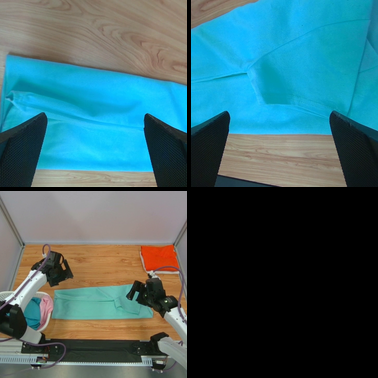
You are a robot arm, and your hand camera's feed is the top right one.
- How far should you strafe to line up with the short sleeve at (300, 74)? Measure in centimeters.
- 2.9 centimeters to the right, more or less.
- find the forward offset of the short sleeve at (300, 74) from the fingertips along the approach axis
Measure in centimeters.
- About 9.9 centimeters, forward only.
